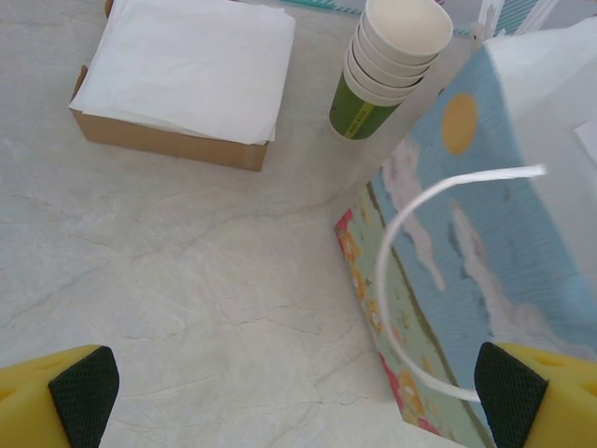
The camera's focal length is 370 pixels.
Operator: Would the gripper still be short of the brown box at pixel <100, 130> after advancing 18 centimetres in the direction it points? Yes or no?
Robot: Yes.
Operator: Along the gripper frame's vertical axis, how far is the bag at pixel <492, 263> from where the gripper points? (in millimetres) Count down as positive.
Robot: 28
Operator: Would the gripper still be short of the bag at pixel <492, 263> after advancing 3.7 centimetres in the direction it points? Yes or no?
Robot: Yes.
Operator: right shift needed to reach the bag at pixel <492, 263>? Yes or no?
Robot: Yes.
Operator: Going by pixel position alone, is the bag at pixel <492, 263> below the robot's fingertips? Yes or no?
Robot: No.
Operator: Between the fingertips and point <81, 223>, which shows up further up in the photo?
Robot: Point <81, 223>.
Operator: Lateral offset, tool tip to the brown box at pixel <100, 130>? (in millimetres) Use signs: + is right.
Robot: -210
